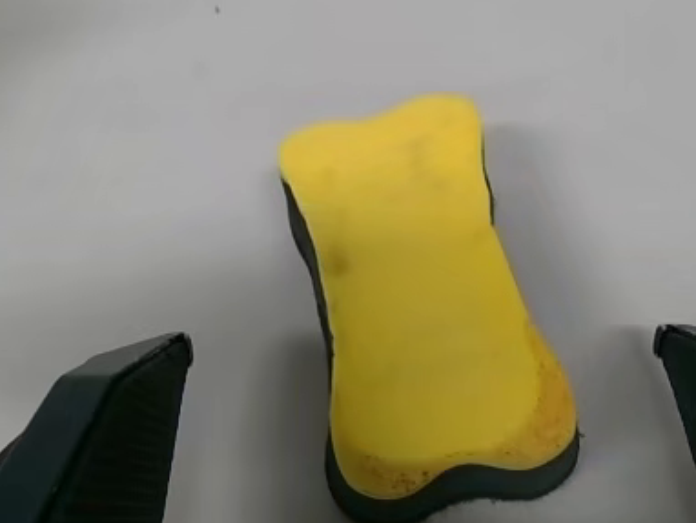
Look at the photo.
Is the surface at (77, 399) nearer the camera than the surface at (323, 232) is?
Yes
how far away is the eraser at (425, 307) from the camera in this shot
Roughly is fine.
4 in
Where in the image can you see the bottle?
No bottle in view
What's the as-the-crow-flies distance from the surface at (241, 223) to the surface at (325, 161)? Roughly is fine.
1 in
